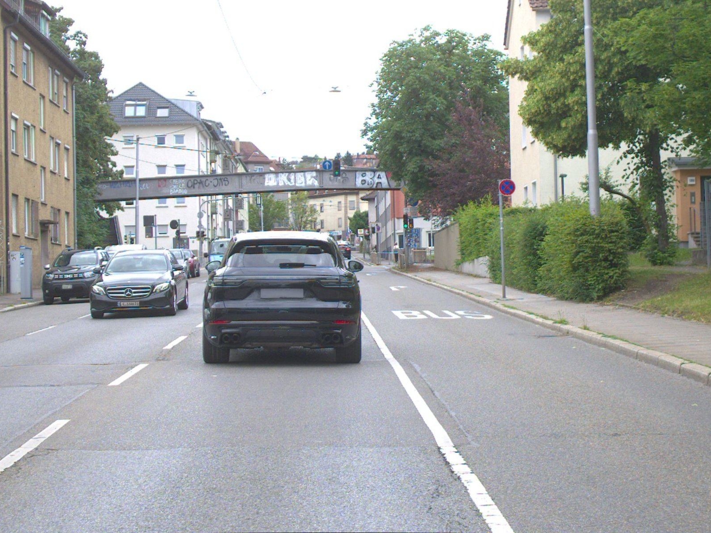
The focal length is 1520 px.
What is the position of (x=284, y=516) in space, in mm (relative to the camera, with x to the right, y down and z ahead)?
(-400, 1394, 8546)

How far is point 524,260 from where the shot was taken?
44.0 m

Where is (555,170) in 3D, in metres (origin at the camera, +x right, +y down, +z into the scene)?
(7.69, -3.66, 58.58)

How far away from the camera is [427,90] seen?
75743mm

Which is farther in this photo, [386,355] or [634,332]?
[634,332]

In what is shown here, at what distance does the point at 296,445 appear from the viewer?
11.5 metres

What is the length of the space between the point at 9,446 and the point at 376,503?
3854 millimetres

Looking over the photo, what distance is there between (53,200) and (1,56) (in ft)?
26.6

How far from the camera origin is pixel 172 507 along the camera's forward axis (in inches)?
352

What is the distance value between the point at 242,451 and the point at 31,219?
4466cm

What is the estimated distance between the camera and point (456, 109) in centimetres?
7606

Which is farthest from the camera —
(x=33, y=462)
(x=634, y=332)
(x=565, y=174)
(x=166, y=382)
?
(x=565, y=174)

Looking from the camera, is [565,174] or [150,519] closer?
[150,519]

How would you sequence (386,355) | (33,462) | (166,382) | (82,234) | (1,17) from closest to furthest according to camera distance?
(33,462), (166,382), (386,355), (1,17), (82,234)

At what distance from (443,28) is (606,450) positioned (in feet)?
224

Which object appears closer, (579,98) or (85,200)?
(579,98)

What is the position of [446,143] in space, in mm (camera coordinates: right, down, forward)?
(4504, -6050, 75253)

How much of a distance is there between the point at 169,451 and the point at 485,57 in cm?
6684

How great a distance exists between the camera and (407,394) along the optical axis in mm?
15242

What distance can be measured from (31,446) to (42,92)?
4671 cm

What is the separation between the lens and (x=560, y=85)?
42.8 meters

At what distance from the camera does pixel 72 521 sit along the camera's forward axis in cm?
848

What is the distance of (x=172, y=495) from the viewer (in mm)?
9248
